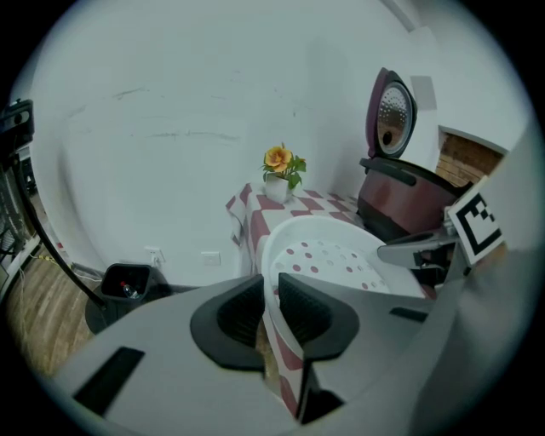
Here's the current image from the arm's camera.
Quick one: depth of the spot at pixel [347, 176]?
Answer: 521mm
Distance from the spot at pixel [272, 162] to the spot at pixel [191, 232]?
Answer: 418mm
Camera-to-spot at pixel [335, 177] range?
Answer: 506mm
From the camera's point of view, which is nearer: the spot at pixel [232, 159] or the spot at pixel [173, 229]?
Answer: The spot at pixel [232, 159]
How far away does the spot at pixel [272, 162] sit from the point where this was shot?
Answer: 272mm
Depth comparison between the spot at pixel [191, 232] and the spot at pixel [202, 136]: which is farther?
Answer: The spot at pixel [191, 232]
